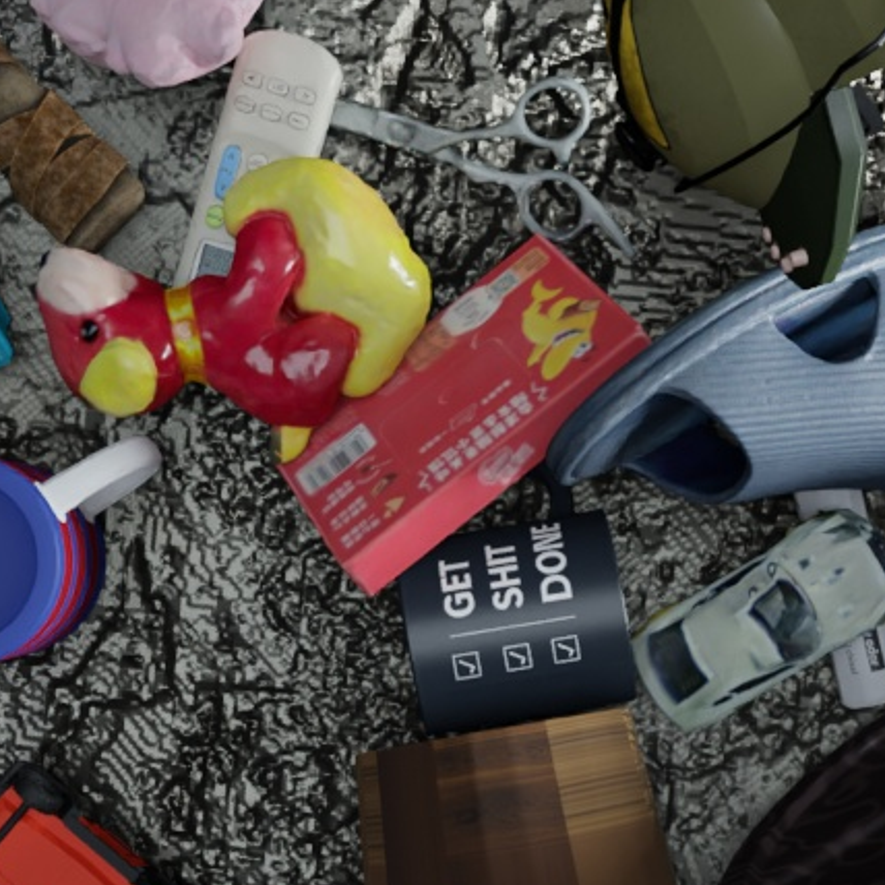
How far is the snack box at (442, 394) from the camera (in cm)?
68.7
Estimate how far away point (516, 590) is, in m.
0.663
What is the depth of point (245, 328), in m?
0.651
